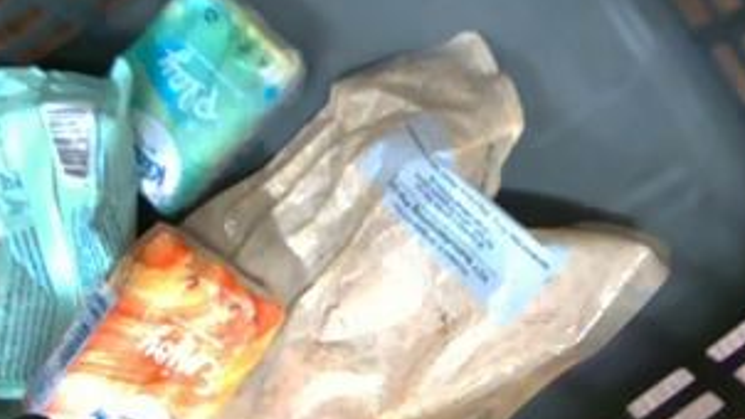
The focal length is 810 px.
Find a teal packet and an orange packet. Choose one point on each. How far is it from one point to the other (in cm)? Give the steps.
Teal packet: at (215, 70), depth ~ 27.1 cm
Orange packet: at (171, 333), depth ~ 25.6 cm
Offset in the image plane ~ 8.7 cm
Depth offset = 27.1 - 25.6 = 1.5 cm
Straight-line distance = sqrt(offset in the image plane**2 + depth offset**2) = sqrt(8.7**2 + 1.5**2) = 8.8 cm
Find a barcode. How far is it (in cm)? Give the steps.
Pixel: (67, 117)
Opposite edges: (69, 104), (69, 176)
Apparent size = 176 - 104 = 72 px
Physical size ~ 2.4 cm
Depth = focal length * physical size / apparent size = 810 * 2.4 / 72 = 27.0 cm
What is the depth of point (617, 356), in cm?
31.3
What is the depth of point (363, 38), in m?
0.305
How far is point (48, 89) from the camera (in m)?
0.259
